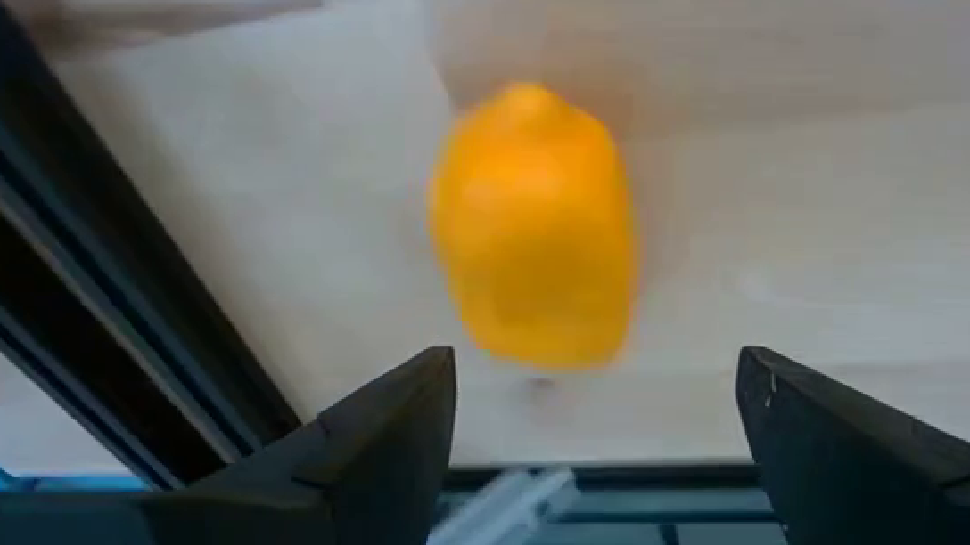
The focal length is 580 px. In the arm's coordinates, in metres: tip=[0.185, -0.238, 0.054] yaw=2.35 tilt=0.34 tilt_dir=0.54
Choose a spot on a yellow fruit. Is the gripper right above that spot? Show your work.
Yellow fruit: pixel (530, 196)
Going straight down, the gripper lands at: (606, 265)
Gap right in the picture ≈ -0.018 m
Gap up in the picture ≈ 0.018 m
Picture right, in the arm's axes = (cos(yaw), sin(yaw)) = (cos(2.35), sin(2.35)) = (-0.703, 0.711)
Picture up, in the arm's axes = (-sin(yaw), cos(yaw)) = (-0.711, -0.703)
Move = gap right · picture right + gap up · picture up = -0.018 · (-0.703, 0.711) + 0.018 · (-0.711, -0.703) = (0.000, -0.025) m
New position = tip + move = (0.185, -0.238) + (0.000, -0.025) = (0.185, -0.263) m
Distance to move = √(0.000² + (-0.025)²) = 0.025 m
Lined up (within 0.02 m)? 0.025 ≥ 0.02, so no
